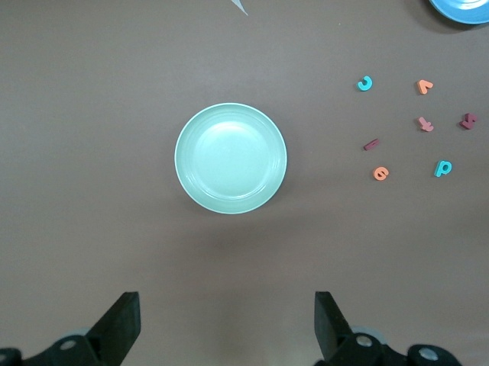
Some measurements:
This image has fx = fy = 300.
### From this vantage point, how far off is the green plate located at 230,152? I need it in centimetres.
Maybe 53.8 centimeters.

### In the tool frame, what's the up-or-down component of the offset to the green plate located at 230,152 from the tool axis? I need it in centimetres.
Move 9.1 centimeters up.

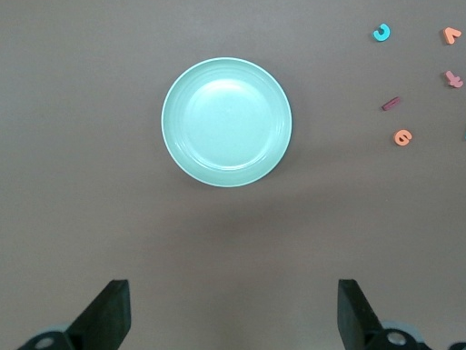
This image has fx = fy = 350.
### From this vantage point, how far off is the green plate located at 227,122? I need it in centimetres.
Maybe 55.3 centimeters.

### In the tool frame, what's the up-or-down component of the offset to the green plate located at 227,122 from the tool axis? I need it in centimetres.
Move 7.7 centimeters up.

